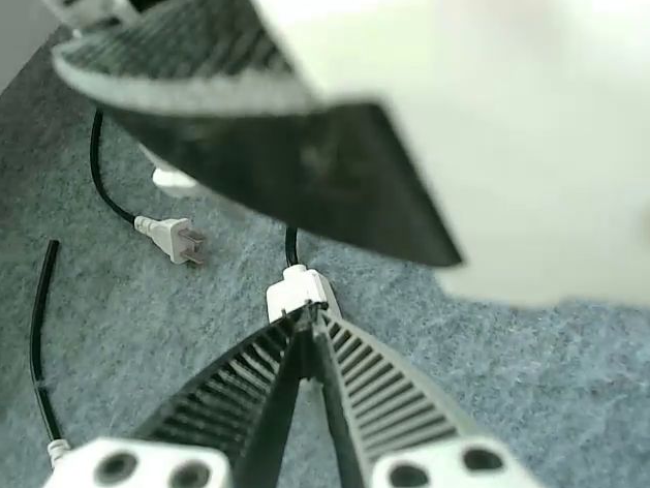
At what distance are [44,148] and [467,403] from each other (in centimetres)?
32.6

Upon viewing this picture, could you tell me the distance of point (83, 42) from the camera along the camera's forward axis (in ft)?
0.238

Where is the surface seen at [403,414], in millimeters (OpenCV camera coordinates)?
(14, 30, 81)

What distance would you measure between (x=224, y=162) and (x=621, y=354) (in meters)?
0.180

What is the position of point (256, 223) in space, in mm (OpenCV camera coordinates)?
(-37, -11, 253)

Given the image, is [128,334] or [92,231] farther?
[92,231]

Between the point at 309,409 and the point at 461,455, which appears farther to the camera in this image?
the point at 309,409

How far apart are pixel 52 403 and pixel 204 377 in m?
0.216

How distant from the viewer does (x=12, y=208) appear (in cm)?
32.7

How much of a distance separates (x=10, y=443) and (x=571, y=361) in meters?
0.290

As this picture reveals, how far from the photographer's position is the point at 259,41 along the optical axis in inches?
2.16

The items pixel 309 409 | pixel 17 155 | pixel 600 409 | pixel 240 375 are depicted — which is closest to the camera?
pixel 240 375

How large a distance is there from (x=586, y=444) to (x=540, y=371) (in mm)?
29

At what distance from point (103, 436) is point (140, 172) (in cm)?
15.5

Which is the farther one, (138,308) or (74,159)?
(74,159)

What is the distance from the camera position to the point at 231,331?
0.236 metres

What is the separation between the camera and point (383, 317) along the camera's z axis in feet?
0.700

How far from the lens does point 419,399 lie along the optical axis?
0.277ft

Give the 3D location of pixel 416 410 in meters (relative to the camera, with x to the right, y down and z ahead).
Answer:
(0.016, 0.029, 0.081)

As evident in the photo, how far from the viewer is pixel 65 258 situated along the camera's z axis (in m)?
0.293

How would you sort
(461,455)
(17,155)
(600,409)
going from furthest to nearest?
1. (17,155)
2. (600,409)
3. (461,455)

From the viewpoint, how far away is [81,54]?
0.071 meters

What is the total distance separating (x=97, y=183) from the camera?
0.982 feet
